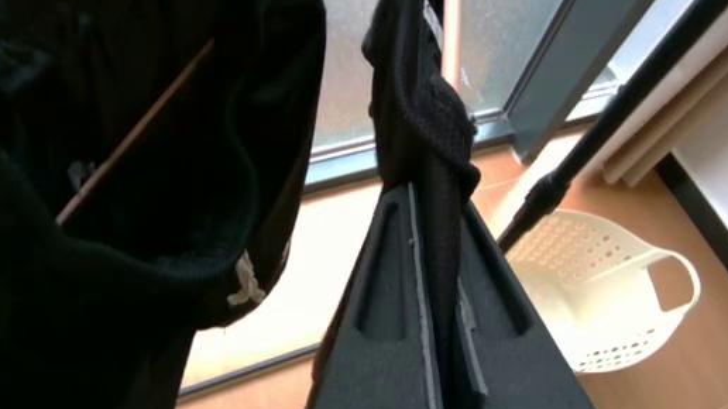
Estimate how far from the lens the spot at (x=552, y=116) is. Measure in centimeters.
139.1 centimeters or so.
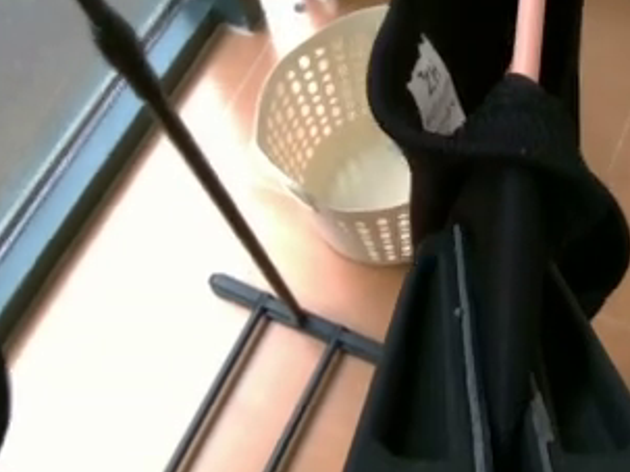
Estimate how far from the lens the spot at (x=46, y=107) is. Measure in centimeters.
147.3 centimeters or so.
